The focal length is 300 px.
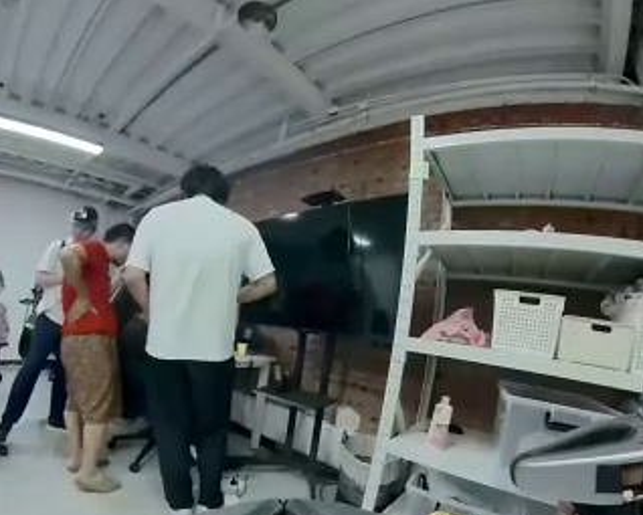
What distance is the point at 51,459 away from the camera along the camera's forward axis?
1190mm

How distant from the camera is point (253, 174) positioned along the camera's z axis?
313.3 centimetres

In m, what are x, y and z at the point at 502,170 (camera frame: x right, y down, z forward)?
(0.862, -0.453, 1.448)

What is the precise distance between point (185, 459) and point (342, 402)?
3.907 ft

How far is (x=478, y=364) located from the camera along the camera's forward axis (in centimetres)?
156.8

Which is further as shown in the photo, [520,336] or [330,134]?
[330,134]

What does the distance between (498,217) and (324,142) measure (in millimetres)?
1504

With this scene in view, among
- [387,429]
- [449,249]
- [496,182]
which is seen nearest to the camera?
[387,429]

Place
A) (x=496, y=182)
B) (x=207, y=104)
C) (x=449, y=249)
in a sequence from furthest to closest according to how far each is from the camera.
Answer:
(x=207, y=104) > (x=496, y=182) > (x=449, y=249)

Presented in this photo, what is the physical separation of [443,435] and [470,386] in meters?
0.618

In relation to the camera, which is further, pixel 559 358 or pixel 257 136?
pixel 257 136

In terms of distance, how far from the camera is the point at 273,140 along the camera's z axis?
3317mm

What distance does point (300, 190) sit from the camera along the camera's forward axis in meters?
2.689

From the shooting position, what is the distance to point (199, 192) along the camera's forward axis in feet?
4.471

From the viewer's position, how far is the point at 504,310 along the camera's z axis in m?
1.059

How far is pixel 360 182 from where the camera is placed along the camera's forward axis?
2.349m

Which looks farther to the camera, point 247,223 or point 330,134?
point 330,134

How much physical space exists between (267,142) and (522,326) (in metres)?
3.050

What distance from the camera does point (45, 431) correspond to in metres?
1.508

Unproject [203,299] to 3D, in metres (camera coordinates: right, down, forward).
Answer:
(-0.473, 0.155, 1.167)

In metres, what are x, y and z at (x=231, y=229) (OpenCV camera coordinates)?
(-0.372, -0.128, 1.282)

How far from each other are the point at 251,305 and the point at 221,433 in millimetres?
983

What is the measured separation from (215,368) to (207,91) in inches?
100.26
